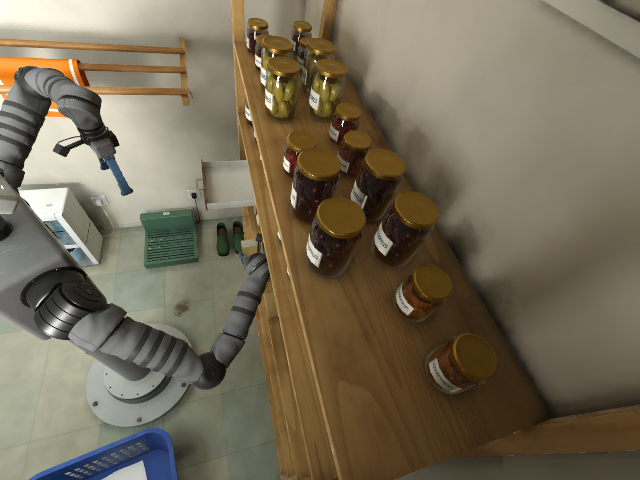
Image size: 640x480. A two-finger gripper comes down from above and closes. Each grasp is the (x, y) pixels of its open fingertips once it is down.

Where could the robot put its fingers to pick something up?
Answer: [[405, 272], [445, 308]]

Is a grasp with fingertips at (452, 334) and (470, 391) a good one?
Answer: Yes

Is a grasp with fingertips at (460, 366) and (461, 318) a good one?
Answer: No

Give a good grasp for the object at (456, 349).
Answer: [[446, 334], [482, 390]]

